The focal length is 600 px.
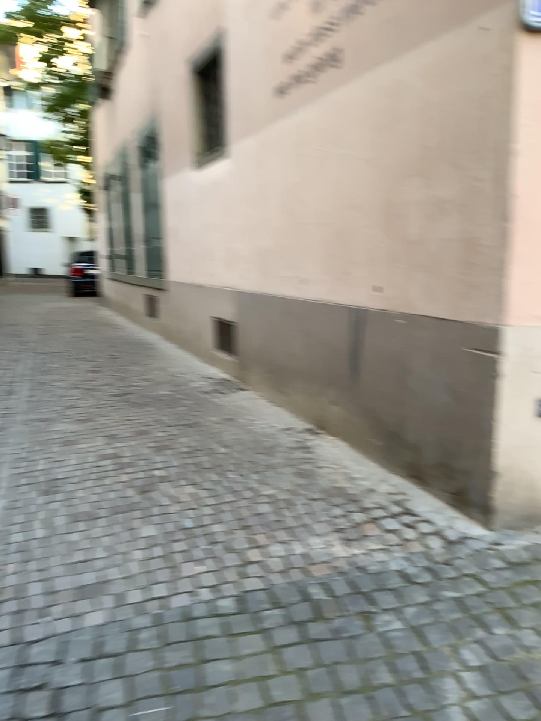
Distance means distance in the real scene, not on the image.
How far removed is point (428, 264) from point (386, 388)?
2.50 ft

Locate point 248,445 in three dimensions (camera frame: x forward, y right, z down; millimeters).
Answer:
(3918, -140, 606)

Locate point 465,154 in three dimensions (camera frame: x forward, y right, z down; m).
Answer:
(2.66, 0.87, -0.88)

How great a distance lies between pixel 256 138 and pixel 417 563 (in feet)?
11.0

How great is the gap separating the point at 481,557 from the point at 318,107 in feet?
9.21

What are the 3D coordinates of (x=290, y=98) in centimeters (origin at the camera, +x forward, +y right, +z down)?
(411, 14, -175)

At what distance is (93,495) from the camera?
3.19 m

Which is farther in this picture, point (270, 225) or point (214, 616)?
point (270, 225)

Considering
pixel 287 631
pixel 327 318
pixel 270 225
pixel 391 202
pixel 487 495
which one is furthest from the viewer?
pixel 270 225

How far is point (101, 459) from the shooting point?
3725 mm

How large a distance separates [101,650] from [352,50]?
10.1 ft

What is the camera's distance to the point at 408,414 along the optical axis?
125 inches

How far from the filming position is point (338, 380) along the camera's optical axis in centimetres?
393

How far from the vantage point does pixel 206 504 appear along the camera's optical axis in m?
3.06

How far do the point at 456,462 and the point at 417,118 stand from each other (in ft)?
5.65

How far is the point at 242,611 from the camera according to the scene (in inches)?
85.0

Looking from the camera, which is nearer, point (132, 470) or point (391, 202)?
point (391, 202)

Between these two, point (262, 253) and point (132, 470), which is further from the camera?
point (262, 253)

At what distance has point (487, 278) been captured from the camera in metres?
2.61

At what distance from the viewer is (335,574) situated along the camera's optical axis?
7.79 ft

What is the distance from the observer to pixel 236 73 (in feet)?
15.9

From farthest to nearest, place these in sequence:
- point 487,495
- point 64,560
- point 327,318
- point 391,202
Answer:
point 327,318, point 391,202, point 487,495, point 64,560

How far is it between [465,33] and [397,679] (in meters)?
2.54
